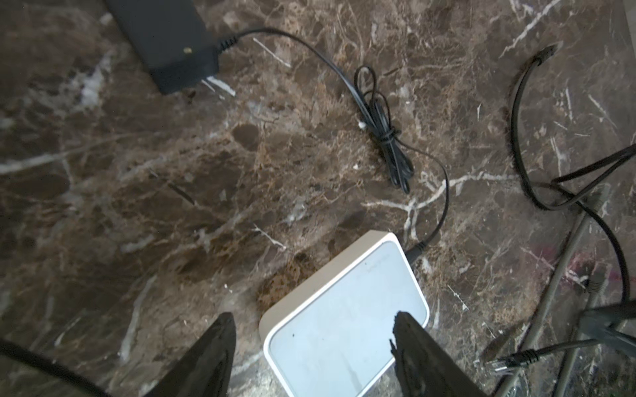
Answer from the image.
Which is closer to where the photo was taken from, point (526, 185) or point (294, 199)?
a: point (526, 185) b: point (294, 199)
b
What is the distance between point (526, 185) and point (291, 118), measured point to point?
a: 7 in b: 10 in
b
What's the range from the camera to point (428, 375)?
a: 6 in b: 3 in
b
Does the camera see point (504, 320) from a shorter distance than point (291, 118)?
a: Yes b: No
b
Checking: how far is point (382, 373) from my camera right now?
a: 11 in b: 6 in
b
how far away is point (242, 108) from the camera in this shot
a: 22 in b: 11 in c: 3 in d: 5 in
d
What's the distance between point (294, 199) and point (382, 373)?
a: 17 in b: 9 in c: 5 in
c
